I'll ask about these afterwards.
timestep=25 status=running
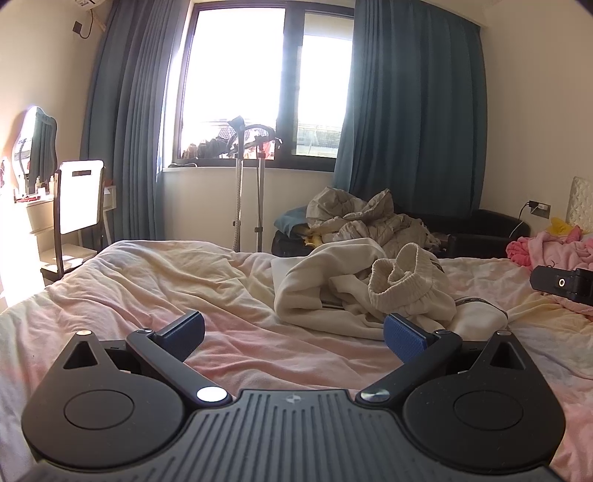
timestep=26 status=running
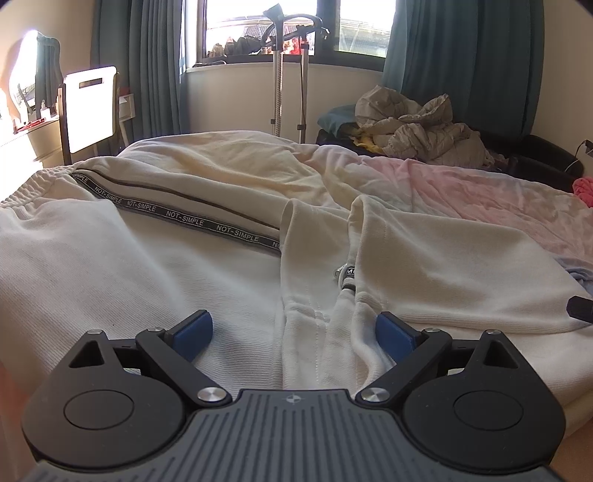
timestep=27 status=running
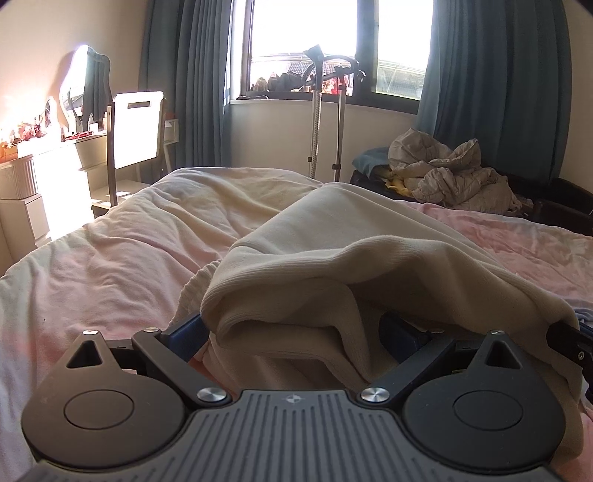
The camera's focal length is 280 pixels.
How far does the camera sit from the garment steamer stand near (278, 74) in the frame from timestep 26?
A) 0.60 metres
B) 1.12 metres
B) 1.12 metres

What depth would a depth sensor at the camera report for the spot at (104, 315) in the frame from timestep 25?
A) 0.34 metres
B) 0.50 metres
A) 0.34 metres

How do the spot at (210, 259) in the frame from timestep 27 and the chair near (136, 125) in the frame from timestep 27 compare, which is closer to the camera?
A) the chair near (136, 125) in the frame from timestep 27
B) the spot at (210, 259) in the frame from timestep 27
B) the spot at (210, 259) in the frame from timestep 27

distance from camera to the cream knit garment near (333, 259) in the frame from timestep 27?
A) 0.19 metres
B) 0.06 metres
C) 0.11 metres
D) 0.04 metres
C) 0.11 metres

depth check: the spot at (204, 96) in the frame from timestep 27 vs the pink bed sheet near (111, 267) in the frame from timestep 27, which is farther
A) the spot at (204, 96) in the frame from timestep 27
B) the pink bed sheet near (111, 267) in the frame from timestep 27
A) the spot at (204, 96) in the frame from timestep 27

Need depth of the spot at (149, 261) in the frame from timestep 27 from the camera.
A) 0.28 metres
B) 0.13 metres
A) 0.28 metres

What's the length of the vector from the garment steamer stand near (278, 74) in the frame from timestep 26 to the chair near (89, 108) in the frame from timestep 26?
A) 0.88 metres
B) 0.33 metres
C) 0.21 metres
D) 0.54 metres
A) 0.88 metres

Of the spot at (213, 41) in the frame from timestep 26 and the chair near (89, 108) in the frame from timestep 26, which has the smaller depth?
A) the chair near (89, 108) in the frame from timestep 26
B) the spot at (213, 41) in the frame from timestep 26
A) the chair near (89, 108) in the frame from timestep 26

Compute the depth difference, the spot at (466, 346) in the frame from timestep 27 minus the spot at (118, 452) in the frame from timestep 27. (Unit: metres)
0.05 metres

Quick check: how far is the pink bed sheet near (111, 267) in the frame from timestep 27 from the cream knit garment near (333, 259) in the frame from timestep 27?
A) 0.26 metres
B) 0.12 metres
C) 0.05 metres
A) 0.26 metres

